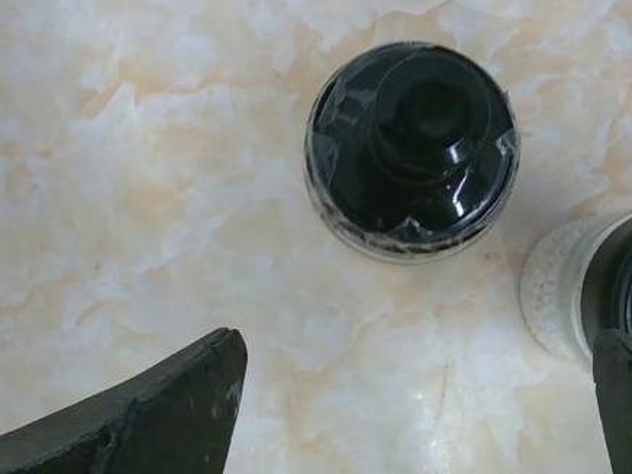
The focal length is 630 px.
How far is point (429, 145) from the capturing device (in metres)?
0.137

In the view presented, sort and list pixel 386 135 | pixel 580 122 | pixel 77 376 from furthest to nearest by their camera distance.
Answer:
pixel 77 376, pixel 580 122, pixel 386 135

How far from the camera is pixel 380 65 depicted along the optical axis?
16.3 cm

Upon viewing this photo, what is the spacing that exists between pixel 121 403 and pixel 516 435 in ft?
0.689

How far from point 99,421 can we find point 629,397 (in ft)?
0.309

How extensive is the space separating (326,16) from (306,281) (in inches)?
4.56

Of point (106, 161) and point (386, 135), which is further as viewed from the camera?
point (106, 161)

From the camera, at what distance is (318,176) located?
16.8cm

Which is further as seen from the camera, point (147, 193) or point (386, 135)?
point (147, 193)

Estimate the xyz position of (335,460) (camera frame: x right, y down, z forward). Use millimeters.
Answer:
(9, 98, 272)

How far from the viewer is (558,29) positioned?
0.268 m

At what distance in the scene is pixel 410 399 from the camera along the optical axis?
0.269 metres

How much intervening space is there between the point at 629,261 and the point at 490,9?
0.156 m

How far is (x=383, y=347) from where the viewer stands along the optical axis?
0.891ft

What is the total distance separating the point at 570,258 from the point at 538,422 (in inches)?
3.92

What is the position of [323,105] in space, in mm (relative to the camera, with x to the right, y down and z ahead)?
(3, -34, 168)

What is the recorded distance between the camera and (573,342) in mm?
198

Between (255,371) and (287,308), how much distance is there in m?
0.031

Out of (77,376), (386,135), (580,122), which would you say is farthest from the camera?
(77,376)

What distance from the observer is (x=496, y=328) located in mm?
266

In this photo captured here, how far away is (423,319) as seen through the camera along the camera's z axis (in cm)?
27.0

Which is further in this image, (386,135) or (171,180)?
(171,180)

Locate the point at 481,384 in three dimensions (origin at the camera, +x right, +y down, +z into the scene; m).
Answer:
(0.073, 0.065, 0.266)
